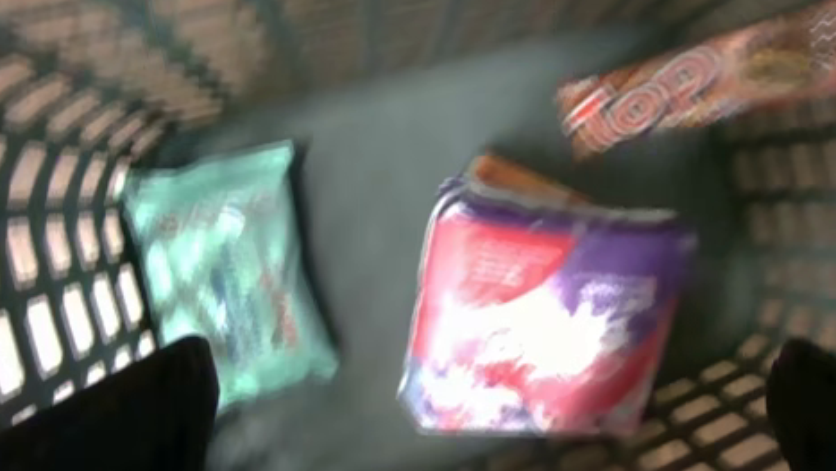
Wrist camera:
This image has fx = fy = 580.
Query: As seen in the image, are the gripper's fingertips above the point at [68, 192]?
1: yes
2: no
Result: 2
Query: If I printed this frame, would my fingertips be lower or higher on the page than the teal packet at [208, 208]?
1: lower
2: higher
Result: 1
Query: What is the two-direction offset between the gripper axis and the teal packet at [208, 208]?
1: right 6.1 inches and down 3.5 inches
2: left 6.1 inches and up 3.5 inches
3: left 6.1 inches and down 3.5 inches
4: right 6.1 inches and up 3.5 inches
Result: 3
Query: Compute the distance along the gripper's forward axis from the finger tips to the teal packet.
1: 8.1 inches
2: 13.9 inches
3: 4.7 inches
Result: 1
